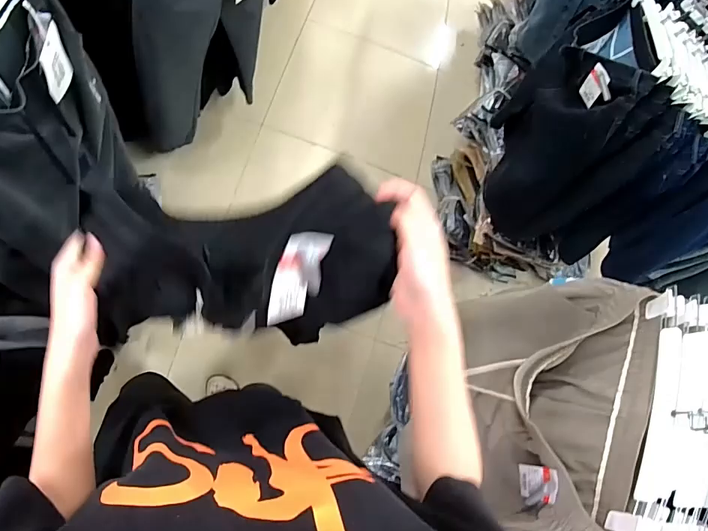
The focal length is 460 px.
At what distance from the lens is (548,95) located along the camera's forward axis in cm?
90.2

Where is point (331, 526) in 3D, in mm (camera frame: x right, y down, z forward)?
(-7, 159, 252)

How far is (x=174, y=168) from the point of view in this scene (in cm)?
150.2

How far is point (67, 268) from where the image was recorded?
0.325 m

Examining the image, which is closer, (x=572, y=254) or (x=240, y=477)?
(x=240, y=477)

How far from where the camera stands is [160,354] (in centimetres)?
131.8

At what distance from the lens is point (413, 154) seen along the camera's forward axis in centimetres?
170.5

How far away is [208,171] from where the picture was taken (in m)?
1.523

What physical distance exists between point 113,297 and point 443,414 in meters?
0.310

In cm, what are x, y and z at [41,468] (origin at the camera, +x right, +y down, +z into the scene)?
(-25.2, 16.8, 28.9)

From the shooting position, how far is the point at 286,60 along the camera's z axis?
165.8 cm

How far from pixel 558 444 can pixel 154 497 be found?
0.496 meters

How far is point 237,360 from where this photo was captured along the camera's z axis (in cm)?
140.1

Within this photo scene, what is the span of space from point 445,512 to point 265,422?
8.61 inches

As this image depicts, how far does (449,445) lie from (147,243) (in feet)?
1.055

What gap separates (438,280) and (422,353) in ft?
0.221

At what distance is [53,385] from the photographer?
30.1 cm

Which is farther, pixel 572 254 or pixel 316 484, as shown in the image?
pixel 572 254

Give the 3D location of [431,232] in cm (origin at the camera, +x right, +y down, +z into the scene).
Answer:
(6.9, -2.9, 40.6)

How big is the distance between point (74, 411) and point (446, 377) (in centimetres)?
32.4
